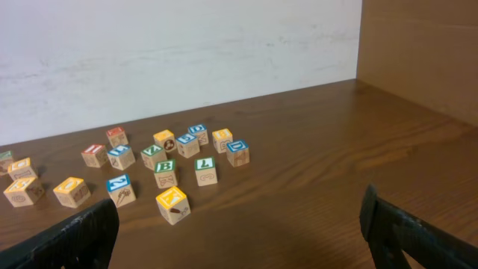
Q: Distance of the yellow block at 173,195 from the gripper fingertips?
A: 9.2 inches.
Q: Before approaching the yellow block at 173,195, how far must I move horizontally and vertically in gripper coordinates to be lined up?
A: 3.2 inches to the left and 5.1 inches down.
